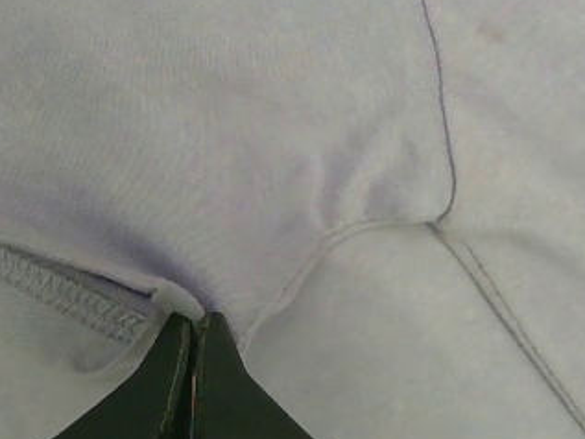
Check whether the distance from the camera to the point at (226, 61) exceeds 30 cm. no
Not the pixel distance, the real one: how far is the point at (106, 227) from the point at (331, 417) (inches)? 2.9 in
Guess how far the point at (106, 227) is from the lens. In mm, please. 159 mm
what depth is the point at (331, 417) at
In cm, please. 18.1 cm
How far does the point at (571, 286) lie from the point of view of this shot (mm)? 186 mm
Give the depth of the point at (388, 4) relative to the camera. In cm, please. 16.7 cm
